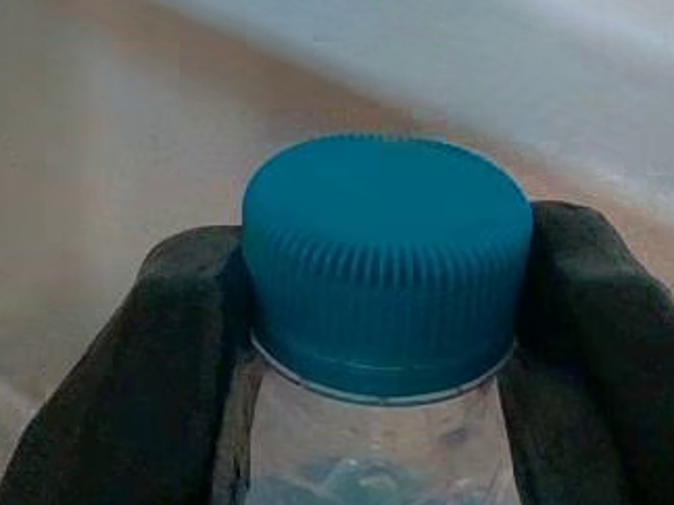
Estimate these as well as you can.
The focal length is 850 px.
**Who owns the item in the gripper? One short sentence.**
I can't tell from the photo who owns it.

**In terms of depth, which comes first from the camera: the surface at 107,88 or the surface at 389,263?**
The surface at 389,263.

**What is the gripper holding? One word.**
Bottle

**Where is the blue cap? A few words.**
On top of the bottle

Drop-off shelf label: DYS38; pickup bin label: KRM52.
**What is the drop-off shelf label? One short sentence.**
The drop-off shelf label is DYS38.

